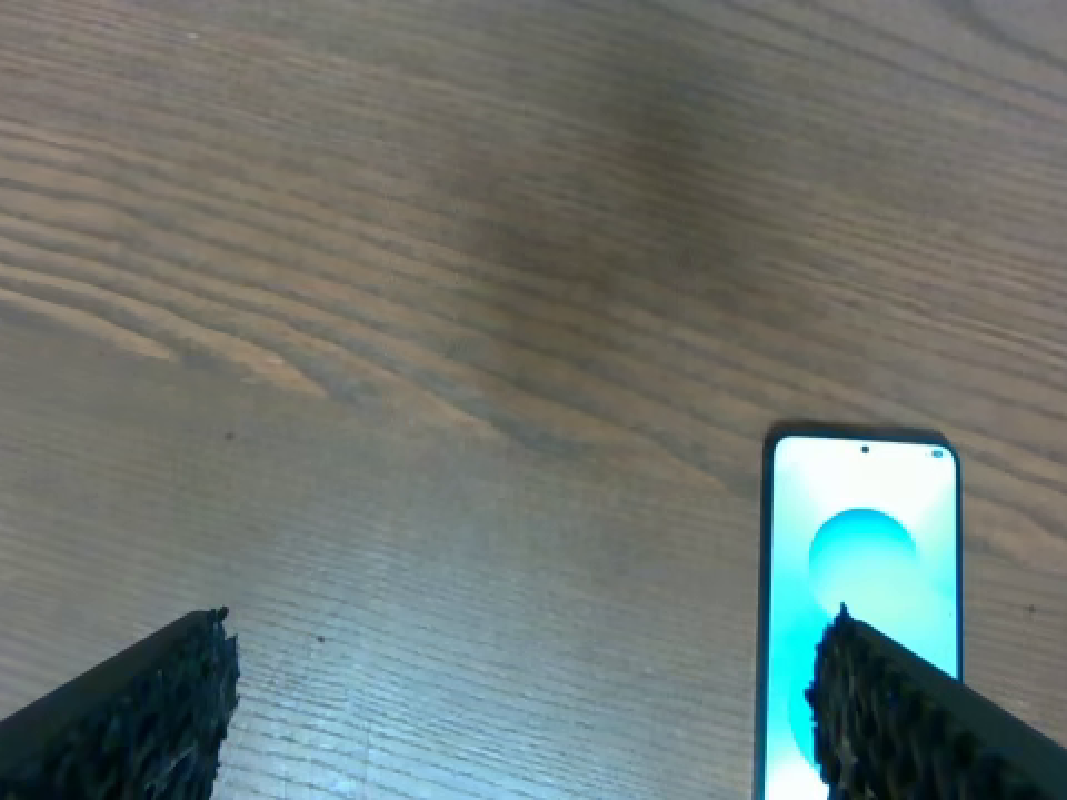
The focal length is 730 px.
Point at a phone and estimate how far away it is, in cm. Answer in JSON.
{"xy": [863, 514], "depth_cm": 28.0}
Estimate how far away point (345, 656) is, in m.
0.27
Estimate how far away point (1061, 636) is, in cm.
28.2
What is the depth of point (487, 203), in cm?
30.2
